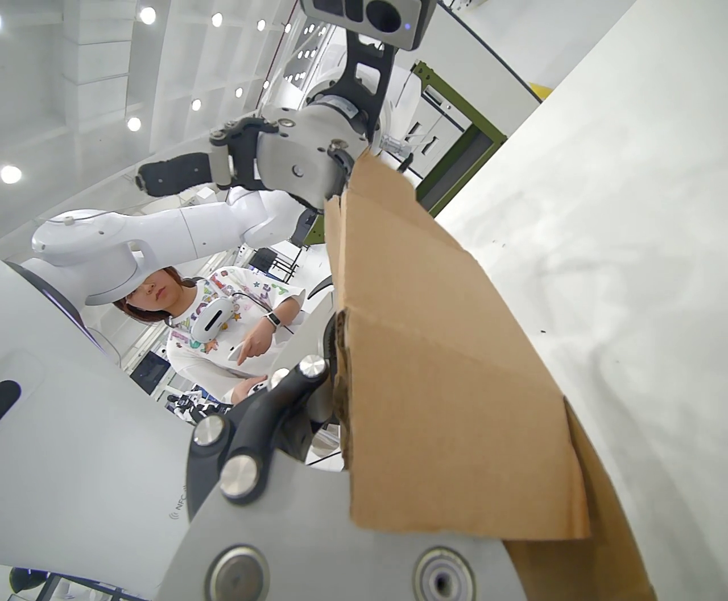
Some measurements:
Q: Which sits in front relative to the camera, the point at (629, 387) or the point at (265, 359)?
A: point at (629, 387)
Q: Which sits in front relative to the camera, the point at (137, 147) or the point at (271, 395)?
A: point at (271, 395)
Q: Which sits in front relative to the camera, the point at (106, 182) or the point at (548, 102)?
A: point at (548, 102)
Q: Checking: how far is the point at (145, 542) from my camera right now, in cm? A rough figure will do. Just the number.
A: 28
